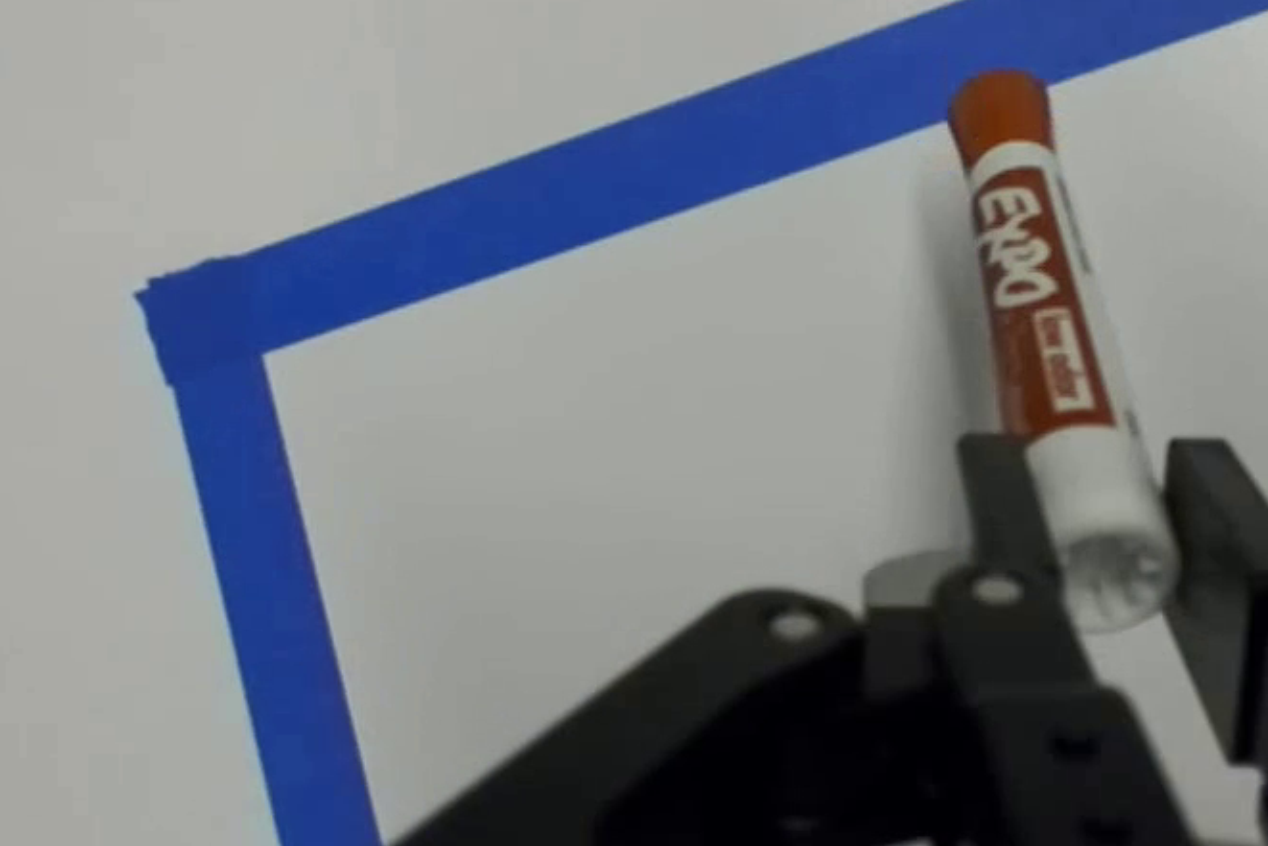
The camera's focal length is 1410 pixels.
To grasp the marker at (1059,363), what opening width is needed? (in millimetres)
16 mm.
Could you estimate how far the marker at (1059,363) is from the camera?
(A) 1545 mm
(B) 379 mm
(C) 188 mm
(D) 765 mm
(C)
